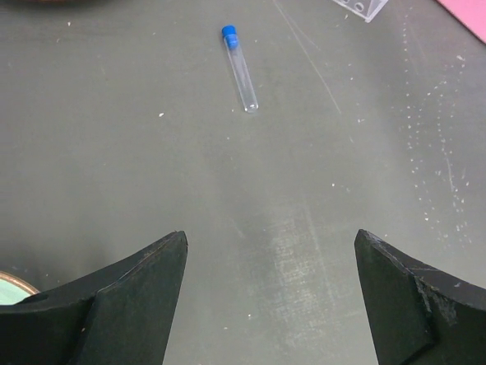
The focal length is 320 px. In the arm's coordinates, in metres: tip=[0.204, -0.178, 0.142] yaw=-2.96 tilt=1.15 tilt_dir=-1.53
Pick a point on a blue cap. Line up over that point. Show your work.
Blue cap: at (229, 30)
Going straight down, the gripper lands at: (223, 258)
Error right in the picture: about -0.007 m
Error up in the picture: about 0.207 m
Picture right, in the arm's axes = (cos(yaw), sin(yaw)) = (cos(-2.96), sin(-2.96)) = (-0.984, -0.181)
Picture up, in the arm's axes = (-sin(yaw), cos(yaw)) = (0.181, -0.984)
Move = error right * picture right + error up * picture up = -0.007 * (-0.984, -0.181) + 0.207 * (0.181, -0.984) = (0.044, -0.202) m
Goal = tip + move = (0.204, -0.178) + (0.044, -0.202) = (0.248, -0.380) m
Length of the move = sqrt(0.044^2 + (-0.202)^2) = 0.207 m
Lined up to begin with (within 0.02 m)? 0.207 >= 0.02, so no
